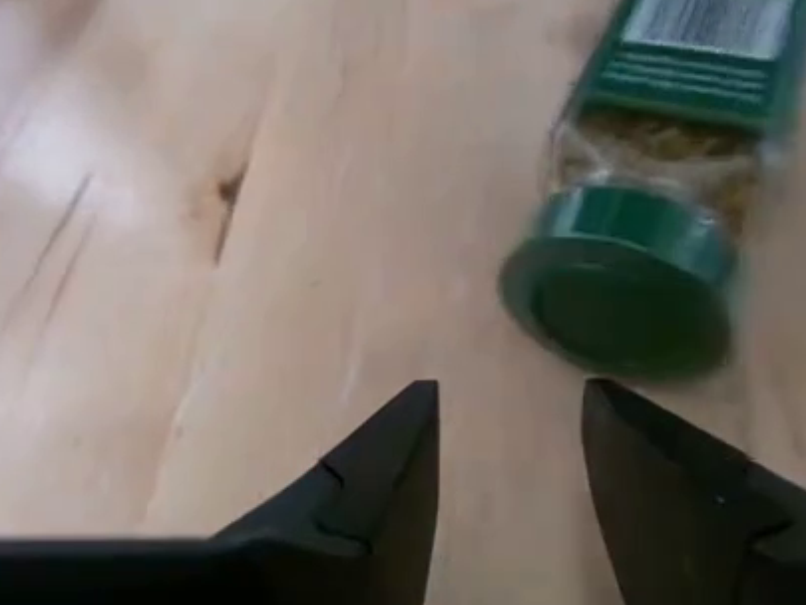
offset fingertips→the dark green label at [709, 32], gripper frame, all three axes 42 millimetres to the right; 62 millimetres up; 47 millimetres forward
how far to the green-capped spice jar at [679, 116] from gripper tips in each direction 32 millimetres to the right; 47 millimetres up; 30 millimetres forward
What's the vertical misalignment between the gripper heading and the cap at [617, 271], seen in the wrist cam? 22 millimetres up
